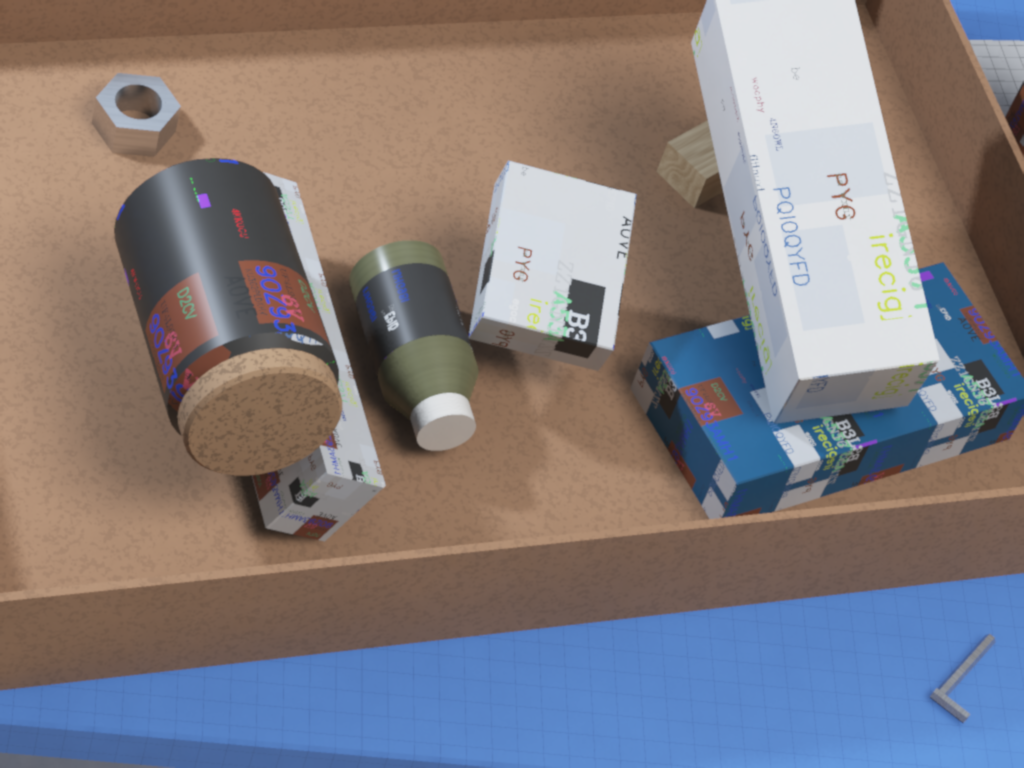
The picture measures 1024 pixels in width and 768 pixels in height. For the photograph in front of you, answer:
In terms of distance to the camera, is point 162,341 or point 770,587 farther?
point 770,587

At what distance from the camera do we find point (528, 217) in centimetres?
154.6

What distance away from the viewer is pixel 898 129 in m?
1.756

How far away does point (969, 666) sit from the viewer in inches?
60.29

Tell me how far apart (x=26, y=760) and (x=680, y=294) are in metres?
0.914

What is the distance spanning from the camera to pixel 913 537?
1.520 metres

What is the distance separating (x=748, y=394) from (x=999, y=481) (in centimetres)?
15.3

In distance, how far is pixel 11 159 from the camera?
159.8cm

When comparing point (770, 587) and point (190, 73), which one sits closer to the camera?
point (770, 587)

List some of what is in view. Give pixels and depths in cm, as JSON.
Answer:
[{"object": "nut", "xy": [139, 99], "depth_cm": 163.0}, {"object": "box", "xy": [813, 206], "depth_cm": 152.1}]

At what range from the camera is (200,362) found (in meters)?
1.397

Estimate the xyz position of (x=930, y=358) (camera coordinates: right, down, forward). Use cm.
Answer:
(20.3, -1.2, 150.0)

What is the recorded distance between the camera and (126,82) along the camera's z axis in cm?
162.0

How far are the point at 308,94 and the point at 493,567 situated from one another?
353 mm

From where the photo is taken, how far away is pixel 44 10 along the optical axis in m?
1.633

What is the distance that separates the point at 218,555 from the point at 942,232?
1.566 feet

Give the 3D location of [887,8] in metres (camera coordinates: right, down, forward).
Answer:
(0.217, -0.217, 1.787)

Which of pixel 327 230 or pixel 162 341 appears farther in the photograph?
pixel 327 230
